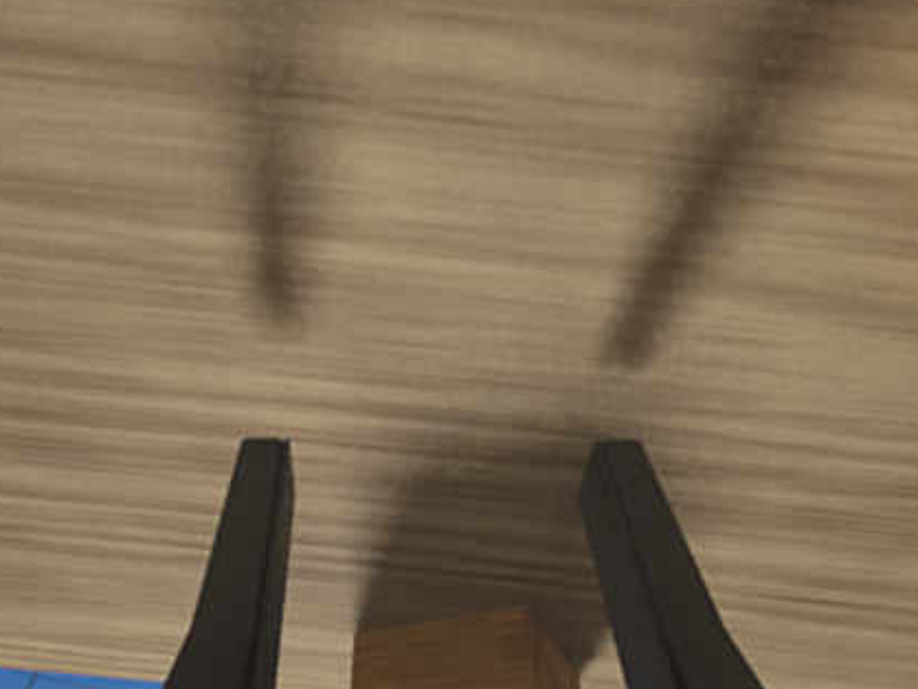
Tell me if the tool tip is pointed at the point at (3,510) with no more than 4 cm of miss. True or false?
false

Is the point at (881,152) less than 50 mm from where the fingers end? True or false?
false

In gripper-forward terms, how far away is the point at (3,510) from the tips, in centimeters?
1.7 cm

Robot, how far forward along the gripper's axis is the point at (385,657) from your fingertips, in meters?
0.008 m

